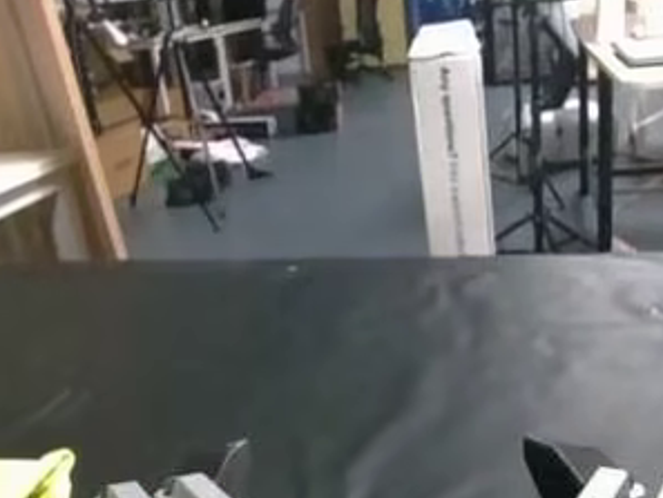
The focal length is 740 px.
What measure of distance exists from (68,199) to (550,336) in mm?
1142

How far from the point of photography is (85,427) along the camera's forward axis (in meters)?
0.44

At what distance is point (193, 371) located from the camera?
489mm

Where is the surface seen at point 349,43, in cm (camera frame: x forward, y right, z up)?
(620.8, 15.4, 170.3)

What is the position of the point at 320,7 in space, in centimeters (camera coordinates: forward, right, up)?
(617.1, -8.7, 198.3)

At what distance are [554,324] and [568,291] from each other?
4.8 centimetres

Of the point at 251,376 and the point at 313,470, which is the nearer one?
the point at 313,470

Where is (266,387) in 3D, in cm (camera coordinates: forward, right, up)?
(45.7, -4.0, -8.7)

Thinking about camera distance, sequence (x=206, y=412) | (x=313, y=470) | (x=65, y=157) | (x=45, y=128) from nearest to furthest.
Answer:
(x=313, y=470)
(x=206, y=412)
(x=65, y=157)
(x=45, y=128)

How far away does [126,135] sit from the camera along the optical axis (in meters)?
4.36

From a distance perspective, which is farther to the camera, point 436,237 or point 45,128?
point 45,128

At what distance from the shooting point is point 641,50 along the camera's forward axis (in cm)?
143.1

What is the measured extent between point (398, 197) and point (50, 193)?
7.979 ft

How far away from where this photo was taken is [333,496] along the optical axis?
1.159ft

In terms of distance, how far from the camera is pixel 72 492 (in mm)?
385

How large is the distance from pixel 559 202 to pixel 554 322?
277.9cm

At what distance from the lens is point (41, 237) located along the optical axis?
1442 mm

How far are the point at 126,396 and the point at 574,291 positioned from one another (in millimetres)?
316

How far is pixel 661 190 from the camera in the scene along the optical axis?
3.09 m

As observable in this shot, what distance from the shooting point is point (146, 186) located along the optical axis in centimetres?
443.3

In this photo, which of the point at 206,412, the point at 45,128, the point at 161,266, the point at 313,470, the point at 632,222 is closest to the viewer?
the point at 313,470

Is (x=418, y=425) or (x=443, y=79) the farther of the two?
(x=443, y=79)

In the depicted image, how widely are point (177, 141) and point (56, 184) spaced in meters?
3.28
